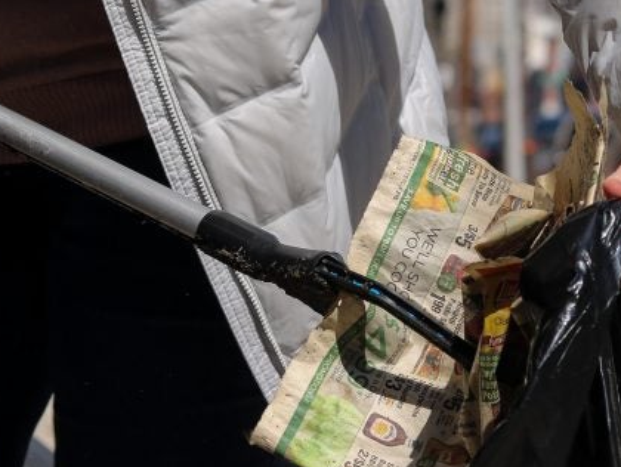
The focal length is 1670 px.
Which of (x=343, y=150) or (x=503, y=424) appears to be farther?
(x=343, y=150)

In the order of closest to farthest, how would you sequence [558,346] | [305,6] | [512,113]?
[558,346]
[305,6]
[512,113]

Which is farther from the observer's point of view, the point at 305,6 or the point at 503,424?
the point at 305,6

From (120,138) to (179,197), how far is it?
0.29 meters

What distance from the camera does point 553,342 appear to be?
52.1 inches

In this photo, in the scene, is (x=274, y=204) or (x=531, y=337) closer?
(x=531, y=337)

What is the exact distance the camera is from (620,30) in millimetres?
1468

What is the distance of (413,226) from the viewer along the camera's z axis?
1526 mm

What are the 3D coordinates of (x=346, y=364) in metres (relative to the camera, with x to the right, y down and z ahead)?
(0.03, 0.12, 1.51)

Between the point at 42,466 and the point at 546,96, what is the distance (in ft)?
93.2

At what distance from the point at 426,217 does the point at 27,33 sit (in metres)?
0.51

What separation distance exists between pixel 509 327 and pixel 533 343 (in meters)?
0.08

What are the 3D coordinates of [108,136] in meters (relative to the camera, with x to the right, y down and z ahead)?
(-0.22, -0.10, 1.79)

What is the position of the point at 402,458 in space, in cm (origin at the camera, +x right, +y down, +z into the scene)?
(8, 21, 152)

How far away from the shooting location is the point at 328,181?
5.62 feet

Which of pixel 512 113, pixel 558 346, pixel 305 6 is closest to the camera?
pixel 558 346

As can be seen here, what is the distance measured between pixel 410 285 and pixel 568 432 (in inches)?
9.7

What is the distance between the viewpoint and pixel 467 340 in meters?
1.50

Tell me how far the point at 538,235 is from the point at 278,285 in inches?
9.3

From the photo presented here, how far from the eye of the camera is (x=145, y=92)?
1.61 m

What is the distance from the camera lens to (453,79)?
39.8m

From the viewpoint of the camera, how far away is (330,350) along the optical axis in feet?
4.94

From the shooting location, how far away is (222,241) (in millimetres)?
1478
